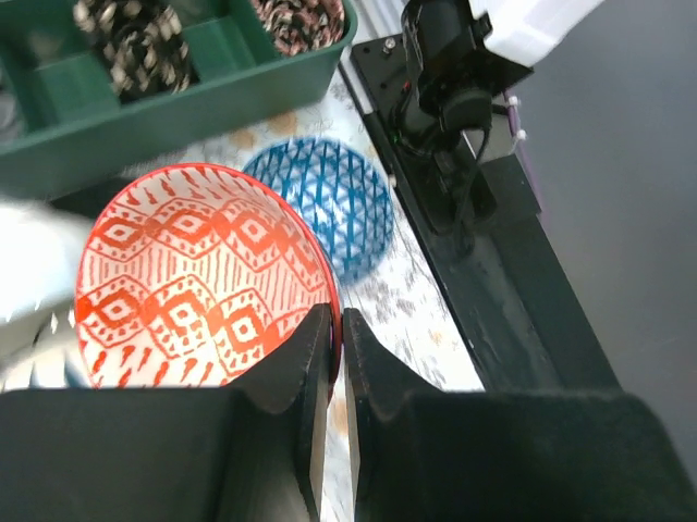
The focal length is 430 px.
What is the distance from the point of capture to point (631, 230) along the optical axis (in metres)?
0.426

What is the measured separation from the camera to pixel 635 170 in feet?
1.453

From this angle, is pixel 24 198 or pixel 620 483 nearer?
pixel 620 483

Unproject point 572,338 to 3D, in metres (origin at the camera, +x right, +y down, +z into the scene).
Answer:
(0.212, 0.067, 0.386)

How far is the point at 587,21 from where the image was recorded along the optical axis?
1.568 ft

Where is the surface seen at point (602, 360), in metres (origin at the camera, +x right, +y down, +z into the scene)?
(0.241, 0.088, 0.387)

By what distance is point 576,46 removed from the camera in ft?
1.530

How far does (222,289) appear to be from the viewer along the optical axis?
6.81 inches

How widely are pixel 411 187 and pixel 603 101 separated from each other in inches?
9.99

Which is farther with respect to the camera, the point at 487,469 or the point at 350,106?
the point at 350,106

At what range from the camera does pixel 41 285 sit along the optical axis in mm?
203

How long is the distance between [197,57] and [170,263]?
0.922 ft

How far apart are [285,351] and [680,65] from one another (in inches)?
24.23

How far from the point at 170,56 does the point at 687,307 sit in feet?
1.715

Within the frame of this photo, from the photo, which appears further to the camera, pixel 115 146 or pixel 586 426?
pixel 115 146

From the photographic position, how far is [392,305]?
361 millimetres

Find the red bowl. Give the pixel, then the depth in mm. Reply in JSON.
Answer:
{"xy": [196, 283], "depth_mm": 174}

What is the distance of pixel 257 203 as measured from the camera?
0.157m
